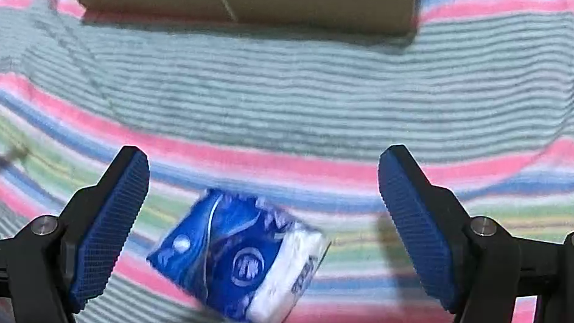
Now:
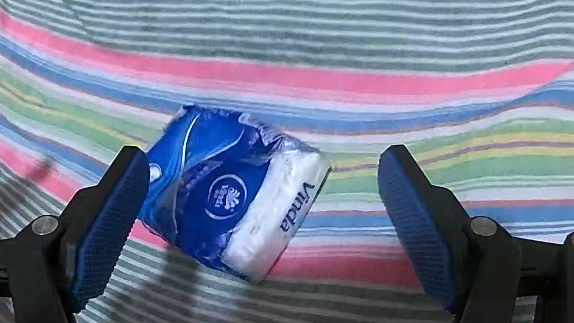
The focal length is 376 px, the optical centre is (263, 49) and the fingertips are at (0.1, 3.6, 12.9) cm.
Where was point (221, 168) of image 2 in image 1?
[242, 243]
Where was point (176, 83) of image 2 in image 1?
[199, 166]
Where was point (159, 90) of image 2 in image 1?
[184, 171]
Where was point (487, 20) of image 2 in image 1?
[466, 119]
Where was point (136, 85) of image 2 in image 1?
[162, 164]
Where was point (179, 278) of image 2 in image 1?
out of view
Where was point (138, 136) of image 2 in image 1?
[165, 209]
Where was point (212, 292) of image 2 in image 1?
out of view
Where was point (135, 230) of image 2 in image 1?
[168, 288]
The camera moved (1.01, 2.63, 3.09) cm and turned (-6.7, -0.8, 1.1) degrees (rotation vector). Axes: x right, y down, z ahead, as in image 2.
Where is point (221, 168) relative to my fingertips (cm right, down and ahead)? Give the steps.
Match in image 1: (242, 243)
Lens distortion: large, but it has little effect on this depth
Corrected for the turn = (242, 243) rotated by (6.7, 0.8, -1.1) degrees = (251, 190)
Shift in x = 251 − 221 = 30 px
Pixels from centre = 251 − 263 = -12 px
Depth = (focal length × move right − pixels from centre × move ahead) ÷ shift = (376 × 1.01 − (-12) × 3.09) ÷ 30 = (379.76 − (-37.08)) ÷ 30 = 416.84 ÷ 30 = 13.9 cm
Right of the camera ≈ -1.6 cm
Down from the camera ≈ 4.6 cm
From the fingertips = (right, down, depth) − fingertips = (-1.6, 4.6, 13.9) − (0.1, 3.6, 12.9) = (-1.7, 1.0, 1.0) cm
Would the fingertips close on that exact spot? maybe
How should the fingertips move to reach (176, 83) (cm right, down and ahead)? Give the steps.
Match in image 1: (199, 166)
Lens distortion: too large to triangulate
Depth by eye ≈ 18.2 cm
Right of the camera = (x − centre x) × depth ÷ focal length = (176 − 263) × 18.2 ÷ 376 = -4.2 cm
Down from the camera = (y − centre y) × depth ÷ focal length = (83 − 49) × 18.2 ÷ 376 = 1.6 cm
From the fingertips = (right, down, depth) − fingertips = (-4.2, 1.6, 18.2) − (0.1, 3.6, 12.9) = (-4.3, -2.0, 5.3) cm
Would the fingertips close on that exact spot? no
